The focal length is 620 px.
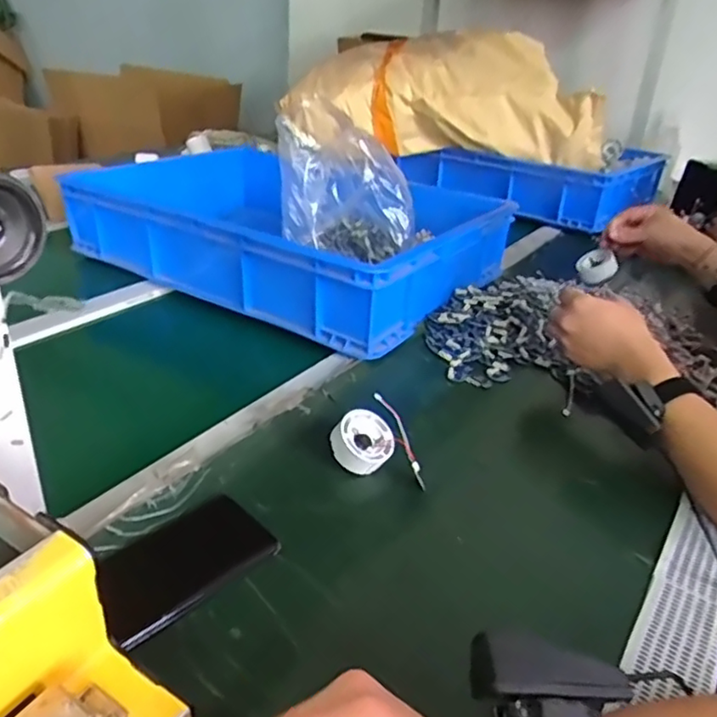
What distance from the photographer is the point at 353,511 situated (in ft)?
1.716

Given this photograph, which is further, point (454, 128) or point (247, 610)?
point (454, 128)

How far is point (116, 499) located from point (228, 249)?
38.9cm

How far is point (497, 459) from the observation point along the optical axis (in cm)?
61.8

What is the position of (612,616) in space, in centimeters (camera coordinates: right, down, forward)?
(22.3, 22.6, 53.9)

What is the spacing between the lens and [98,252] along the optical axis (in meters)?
0.946

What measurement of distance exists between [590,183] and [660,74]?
581 mm

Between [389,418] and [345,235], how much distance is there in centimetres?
44.1

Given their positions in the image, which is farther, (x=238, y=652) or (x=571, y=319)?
(x=571, y=319)

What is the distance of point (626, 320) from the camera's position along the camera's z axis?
612 mm

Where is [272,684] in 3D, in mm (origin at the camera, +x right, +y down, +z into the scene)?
(-53, 202, 381)

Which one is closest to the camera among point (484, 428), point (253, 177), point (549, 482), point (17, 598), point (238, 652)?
point (17, 598)

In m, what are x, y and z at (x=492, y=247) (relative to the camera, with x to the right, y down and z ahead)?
(0.202, -0.167, 0.929)

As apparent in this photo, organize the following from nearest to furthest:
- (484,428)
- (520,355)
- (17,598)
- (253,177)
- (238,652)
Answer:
(17,598) → (238,652) → (484,428) → (520,355) → (253,177)

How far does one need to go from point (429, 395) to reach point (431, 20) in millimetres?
1690

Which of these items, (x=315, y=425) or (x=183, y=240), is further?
(x=183, y=240)

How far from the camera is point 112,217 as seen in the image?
2.964 ft

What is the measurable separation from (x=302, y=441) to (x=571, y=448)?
312 millimetres

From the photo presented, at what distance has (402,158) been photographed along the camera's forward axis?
1400mm

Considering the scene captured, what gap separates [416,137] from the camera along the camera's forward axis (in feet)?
4.443

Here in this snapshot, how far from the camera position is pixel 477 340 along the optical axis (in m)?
0.783

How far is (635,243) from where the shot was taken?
89.5 cm

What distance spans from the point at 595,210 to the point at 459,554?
96.1cm
